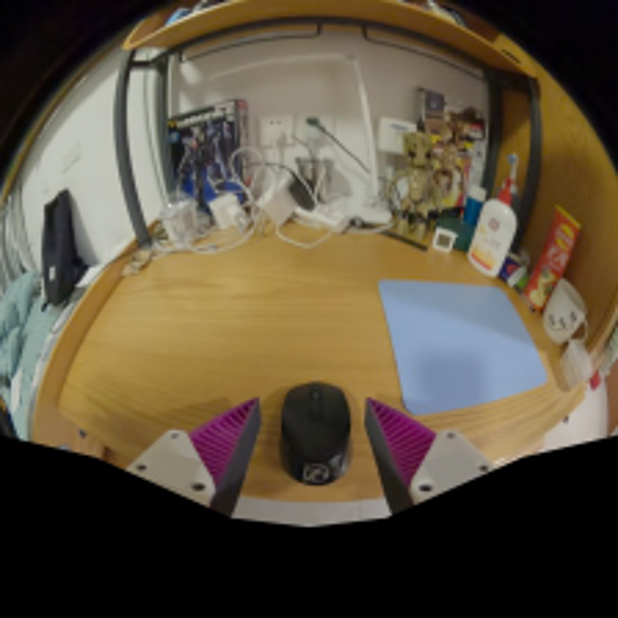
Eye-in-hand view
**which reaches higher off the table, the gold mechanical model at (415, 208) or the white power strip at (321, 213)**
The gold mechanical model is taller.

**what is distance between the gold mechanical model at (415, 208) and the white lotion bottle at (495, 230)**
I get 7.3 inches.

